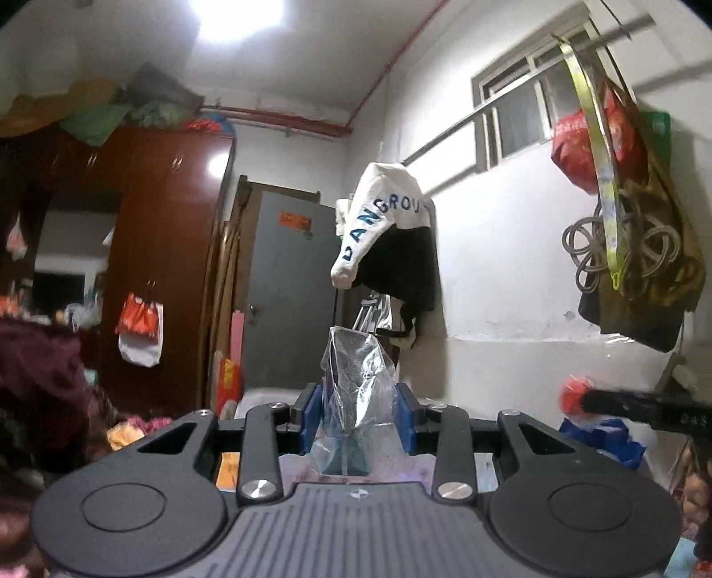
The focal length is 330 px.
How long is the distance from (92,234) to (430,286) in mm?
2815

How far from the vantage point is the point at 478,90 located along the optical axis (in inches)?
47.76

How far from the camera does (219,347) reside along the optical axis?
2437 millimetres

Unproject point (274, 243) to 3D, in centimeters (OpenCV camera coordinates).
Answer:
(-67.2, -59.7, 262.4)

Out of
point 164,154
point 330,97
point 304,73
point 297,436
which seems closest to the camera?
point 297,436

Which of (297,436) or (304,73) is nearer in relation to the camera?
(297,436)

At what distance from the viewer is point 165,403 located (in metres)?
1.976

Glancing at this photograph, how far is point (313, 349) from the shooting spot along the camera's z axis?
276.2cm

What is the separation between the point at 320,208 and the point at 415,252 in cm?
160.5

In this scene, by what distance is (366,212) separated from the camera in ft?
4.173

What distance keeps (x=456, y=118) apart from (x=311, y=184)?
185.0 cm

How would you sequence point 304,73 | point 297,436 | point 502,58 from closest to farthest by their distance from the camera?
point 297,436, point 502,58, point 304,73

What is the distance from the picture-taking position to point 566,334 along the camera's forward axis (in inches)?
31.46

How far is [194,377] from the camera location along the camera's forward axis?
6.810 feet

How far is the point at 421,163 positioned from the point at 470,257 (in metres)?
0.738

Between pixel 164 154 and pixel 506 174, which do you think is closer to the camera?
pixel 506 174

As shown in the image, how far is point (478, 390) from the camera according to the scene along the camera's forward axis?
1126 millimetres

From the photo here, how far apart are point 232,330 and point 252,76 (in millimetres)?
2326

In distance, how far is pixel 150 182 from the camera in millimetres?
1951

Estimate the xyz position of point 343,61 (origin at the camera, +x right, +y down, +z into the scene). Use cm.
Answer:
(-10.1, -208.1, 211.1)

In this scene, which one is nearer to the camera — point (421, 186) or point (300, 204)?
point (421, 186)

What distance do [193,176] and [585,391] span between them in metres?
2.564

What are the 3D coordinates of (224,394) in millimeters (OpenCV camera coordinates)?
(-980, 584, 2293)
